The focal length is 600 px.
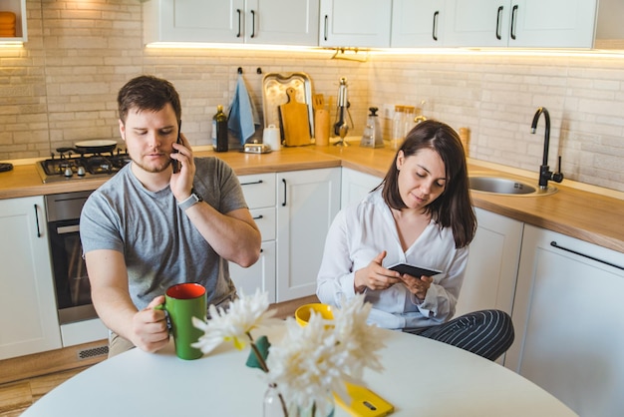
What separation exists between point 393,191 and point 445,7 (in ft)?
4.71

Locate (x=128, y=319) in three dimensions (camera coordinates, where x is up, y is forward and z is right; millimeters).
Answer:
(-269, 1453, -444)

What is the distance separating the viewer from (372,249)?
6.30ft

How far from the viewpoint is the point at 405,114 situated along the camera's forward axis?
3.74 meters

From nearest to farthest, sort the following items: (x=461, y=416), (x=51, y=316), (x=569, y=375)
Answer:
1. (x=461, y=416)
2. (x=569, y=375)
3. (x=51, y=316)

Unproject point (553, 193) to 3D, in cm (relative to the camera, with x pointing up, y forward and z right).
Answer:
(7, 276, 111)

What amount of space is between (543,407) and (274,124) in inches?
110

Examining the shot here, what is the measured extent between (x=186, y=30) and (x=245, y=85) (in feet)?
2.02

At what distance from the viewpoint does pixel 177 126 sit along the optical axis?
185cm

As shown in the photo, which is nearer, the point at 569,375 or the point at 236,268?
the point at 569,375

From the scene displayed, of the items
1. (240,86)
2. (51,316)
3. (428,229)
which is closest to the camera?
(428,229)

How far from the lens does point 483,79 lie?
325 centimetres

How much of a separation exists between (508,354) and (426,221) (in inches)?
38.0

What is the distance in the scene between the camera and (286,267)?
3393mm

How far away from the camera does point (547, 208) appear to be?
97.5 inches

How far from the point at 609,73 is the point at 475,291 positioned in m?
1.12

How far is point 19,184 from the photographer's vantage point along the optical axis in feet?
8.79

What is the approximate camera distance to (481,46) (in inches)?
110

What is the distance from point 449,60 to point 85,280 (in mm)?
2294

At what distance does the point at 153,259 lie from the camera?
5.97 feet

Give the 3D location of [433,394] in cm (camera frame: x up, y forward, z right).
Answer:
(-38, 125, 25)

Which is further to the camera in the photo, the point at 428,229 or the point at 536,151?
the point at 536,151

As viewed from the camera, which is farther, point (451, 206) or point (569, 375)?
point (569, 375)
